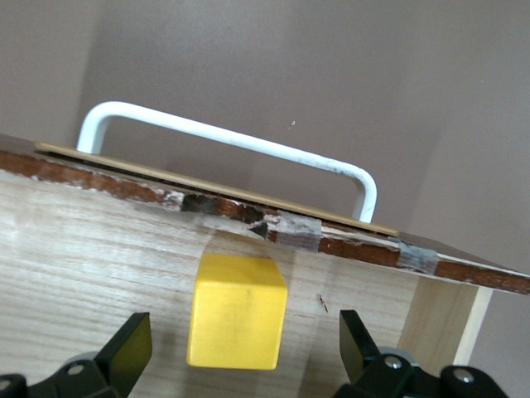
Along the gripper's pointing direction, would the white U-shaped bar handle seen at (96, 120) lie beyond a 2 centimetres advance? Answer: no
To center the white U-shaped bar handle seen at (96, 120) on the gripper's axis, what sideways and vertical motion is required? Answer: The alignment correction needed for the white U-shaped bar handle seen at (96, 120) in the gripper frame is 7.5 centimetres to the left and 10.0 centimetres up.
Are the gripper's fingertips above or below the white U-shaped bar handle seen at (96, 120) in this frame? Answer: In the frame, the gripper's fingertips are below the white U-shaped bar handle seen at (96, 120).
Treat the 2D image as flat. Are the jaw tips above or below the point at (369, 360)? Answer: In the 2D image, the jaw tips are above the point at (369, 360).
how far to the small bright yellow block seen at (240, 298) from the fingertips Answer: The gap between the jaw tips and the small bright yellow block seen at (240, 298) is about 1.2 centimetres.
